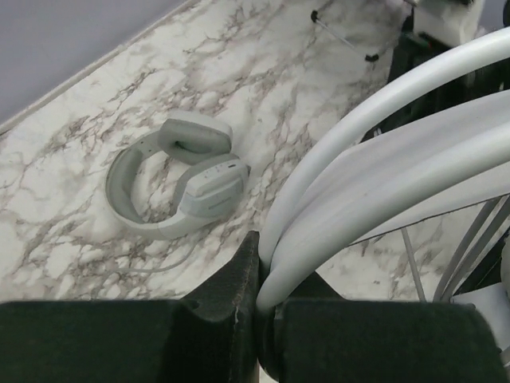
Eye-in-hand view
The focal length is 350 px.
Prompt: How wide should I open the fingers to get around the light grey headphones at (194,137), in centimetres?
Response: roughly 18.8 centimetres

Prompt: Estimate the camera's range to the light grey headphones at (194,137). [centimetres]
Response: Somewhere near 49.2 centimetres.

